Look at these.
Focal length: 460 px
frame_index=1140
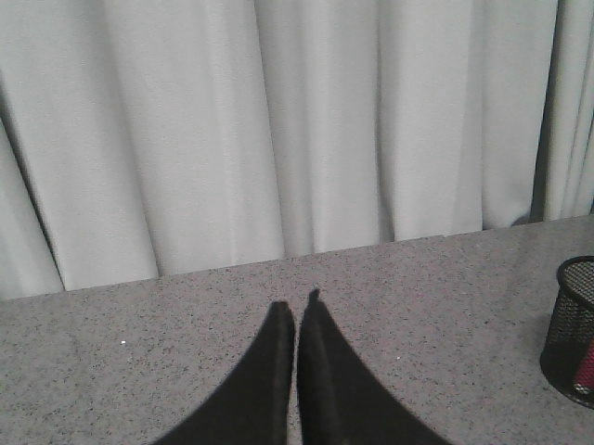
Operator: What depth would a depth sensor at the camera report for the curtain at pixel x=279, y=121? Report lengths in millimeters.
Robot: The curtain at pixel x=279, y=121 sits about 541 mm away.
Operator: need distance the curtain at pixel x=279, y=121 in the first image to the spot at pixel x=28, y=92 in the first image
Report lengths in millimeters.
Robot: Just about 256 mm.
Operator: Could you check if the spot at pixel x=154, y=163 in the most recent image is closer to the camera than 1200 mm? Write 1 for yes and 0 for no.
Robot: 1
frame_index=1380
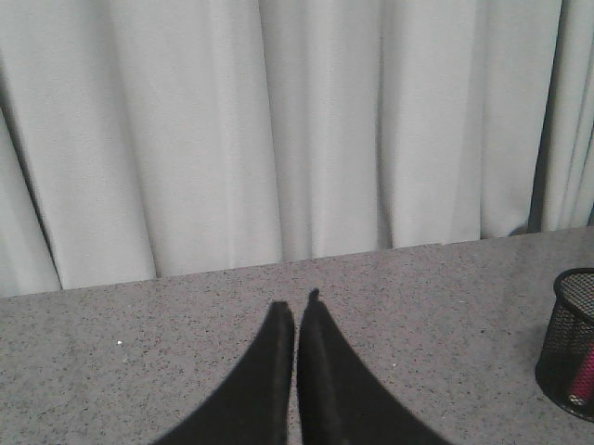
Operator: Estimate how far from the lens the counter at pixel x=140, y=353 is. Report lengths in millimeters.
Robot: The camera is 448 mm from the counter at pixel x=140, y=353.
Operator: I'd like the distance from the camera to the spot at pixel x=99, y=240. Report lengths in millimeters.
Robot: Around 525 mm.
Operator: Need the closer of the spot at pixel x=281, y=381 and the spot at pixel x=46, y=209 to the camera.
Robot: The spot at pixel x=281, y=381, I think.
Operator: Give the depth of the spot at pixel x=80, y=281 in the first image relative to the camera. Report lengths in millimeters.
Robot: Looks like 542 mm.
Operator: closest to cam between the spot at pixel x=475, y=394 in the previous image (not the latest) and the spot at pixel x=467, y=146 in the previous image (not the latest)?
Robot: Should be the spot at pixel x=475, y=394 in the previous image (not the latest).
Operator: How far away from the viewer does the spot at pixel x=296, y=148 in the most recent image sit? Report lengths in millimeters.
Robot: 559 mm from the camera.
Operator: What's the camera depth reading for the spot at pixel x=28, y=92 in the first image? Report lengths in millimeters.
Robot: I'd estimate 441 mm.
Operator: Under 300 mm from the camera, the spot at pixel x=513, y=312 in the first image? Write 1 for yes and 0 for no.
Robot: 0
